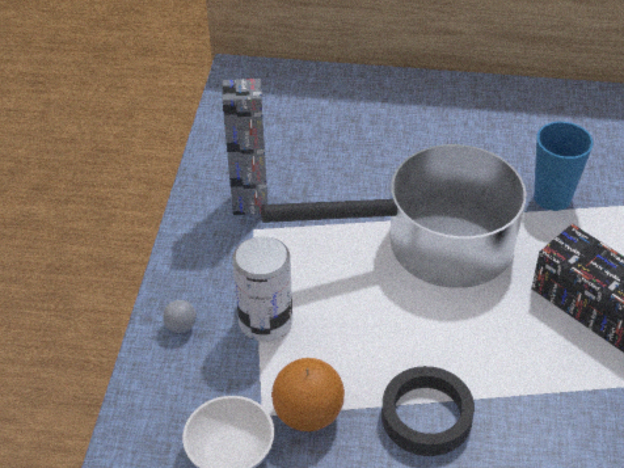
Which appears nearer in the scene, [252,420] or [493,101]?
[252,420]

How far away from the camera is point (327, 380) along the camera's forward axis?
1.105 metres

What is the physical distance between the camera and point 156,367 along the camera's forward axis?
3.959 ft

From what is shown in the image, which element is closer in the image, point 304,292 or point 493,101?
point 304,292

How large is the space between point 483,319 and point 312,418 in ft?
0.899

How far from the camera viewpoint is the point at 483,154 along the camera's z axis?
1.322 meters

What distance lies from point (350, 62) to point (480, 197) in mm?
376

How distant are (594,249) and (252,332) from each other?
0.427 metres

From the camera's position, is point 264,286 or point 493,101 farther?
point 493,101

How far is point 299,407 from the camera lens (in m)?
1.093

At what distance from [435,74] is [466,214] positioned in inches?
12.41

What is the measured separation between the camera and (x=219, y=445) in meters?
1.129

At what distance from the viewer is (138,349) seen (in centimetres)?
122.6

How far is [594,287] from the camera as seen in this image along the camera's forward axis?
1186mm

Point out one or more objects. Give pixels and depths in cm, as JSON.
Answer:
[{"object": "cup", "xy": [560, 169], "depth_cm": 130.8}, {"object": "ball", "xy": [180, 316], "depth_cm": 121.4}, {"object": "pot", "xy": [439, 205], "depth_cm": 137.9}, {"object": "box", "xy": [615, 298], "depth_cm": 117.4}]

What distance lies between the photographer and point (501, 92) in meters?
1.553

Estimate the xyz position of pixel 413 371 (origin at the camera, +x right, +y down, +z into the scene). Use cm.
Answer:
(11.7, 15.8, 116.6)

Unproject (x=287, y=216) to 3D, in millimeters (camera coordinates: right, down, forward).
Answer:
(-29, -21, 1216)
